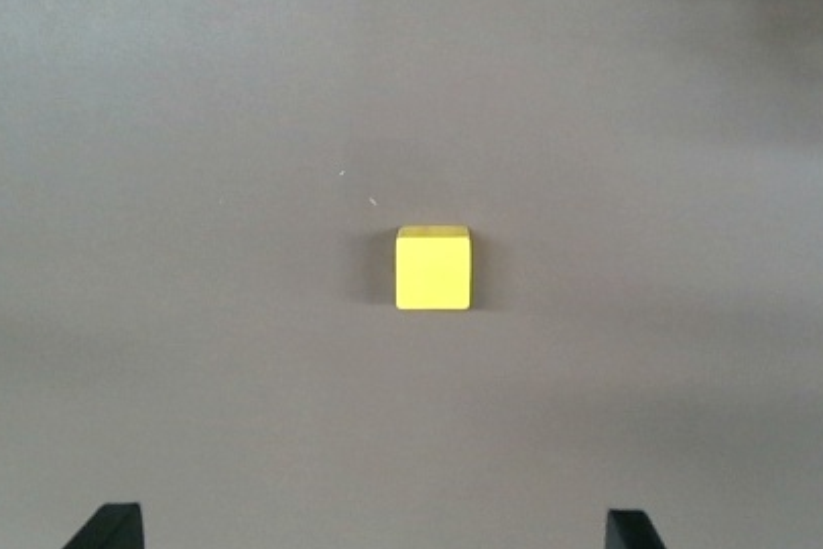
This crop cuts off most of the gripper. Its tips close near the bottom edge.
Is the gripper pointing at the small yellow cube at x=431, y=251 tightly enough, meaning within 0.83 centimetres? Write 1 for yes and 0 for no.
0
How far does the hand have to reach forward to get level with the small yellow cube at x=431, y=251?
357 millimetres
